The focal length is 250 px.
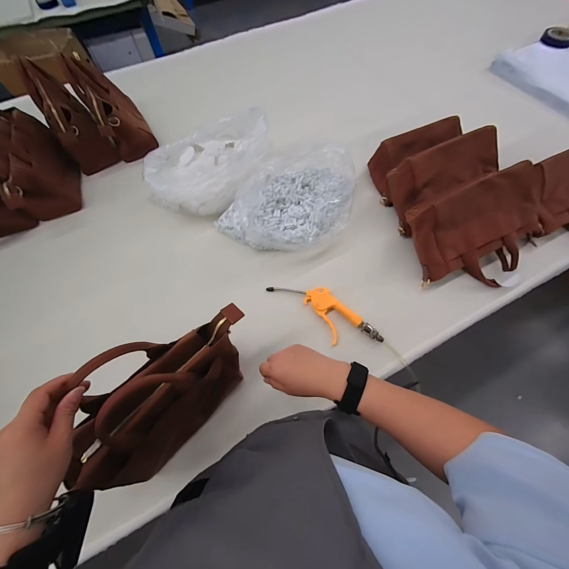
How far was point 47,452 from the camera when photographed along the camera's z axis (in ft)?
0.86

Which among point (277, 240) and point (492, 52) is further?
point (492, 52)

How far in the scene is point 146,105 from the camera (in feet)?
2.98

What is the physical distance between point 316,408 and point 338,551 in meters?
0.36

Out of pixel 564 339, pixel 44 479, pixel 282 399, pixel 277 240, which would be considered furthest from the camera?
pixel 564 339

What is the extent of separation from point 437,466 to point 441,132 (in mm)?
774

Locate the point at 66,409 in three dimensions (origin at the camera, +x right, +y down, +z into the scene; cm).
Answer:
(-25.9, 14.9, 29.9)

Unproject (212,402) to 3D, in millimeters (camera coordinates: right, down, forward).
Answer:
(-143, 234, 499)

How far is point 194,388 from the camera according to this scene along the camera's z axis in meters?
0.42

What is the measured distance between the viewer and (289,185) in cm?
68.9

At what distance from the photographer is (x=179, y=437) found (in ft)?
1.52

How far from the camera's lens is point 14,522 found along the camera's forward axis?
0.24m

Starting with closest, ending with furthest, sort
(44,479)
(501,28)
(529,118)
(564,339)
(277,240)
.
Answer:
1. (44,479)
2. (277,240)
3. (529,118)
4. (501,28)
5. (564,339)

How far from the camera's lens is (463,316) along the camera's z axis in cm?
58.9

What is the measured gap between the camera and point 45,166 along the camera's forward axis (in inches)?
26.70

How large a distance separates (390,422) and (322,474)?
0.15 meters

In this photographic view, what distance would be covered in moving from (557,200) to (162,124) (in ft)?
4.15

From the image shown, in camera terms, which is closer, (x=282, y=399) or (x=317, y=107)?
(x=282, y=399)

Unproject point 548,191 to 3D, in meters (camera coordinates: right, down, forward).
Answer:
(0.667, -0.234, 0.634)

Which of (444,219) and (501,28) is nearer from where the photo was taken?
(444,219)

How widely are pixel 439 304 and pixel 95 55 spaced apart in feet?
9.03

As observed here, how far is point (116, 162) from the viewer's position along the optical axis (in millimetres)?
840

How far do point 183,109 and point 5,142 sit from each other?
0.59 meters
